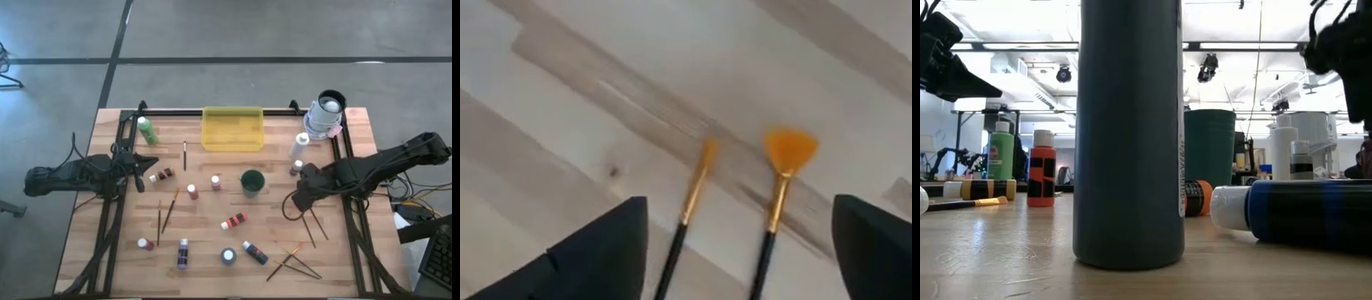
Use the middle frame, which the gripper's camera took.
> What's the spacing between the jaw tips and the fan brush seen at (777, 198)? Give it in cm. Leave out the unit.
10.3
